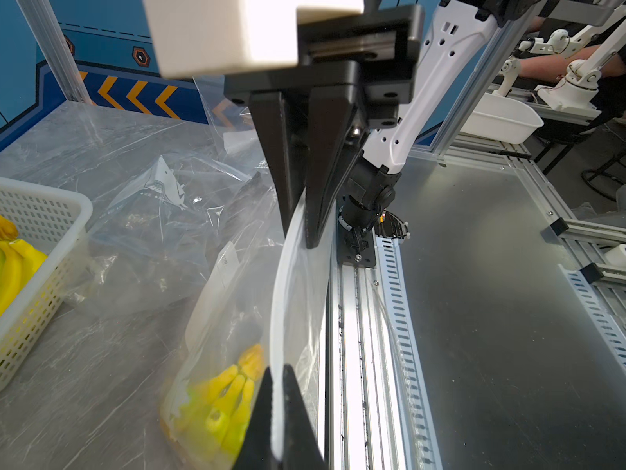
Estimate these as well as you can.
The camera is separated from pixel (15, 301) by 24 cm.
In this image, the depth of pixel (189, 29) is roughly 6 cm.
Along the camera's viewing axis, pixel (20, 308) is 24 cm out.
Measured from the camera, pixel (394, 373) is 40 cm away.
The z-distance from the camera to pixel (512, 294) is 53 cm.
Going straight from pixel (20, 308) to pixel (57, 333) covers 11 cm.
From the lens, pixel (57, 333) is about 32 cm away.
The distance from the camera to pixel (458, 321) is 47 cm.
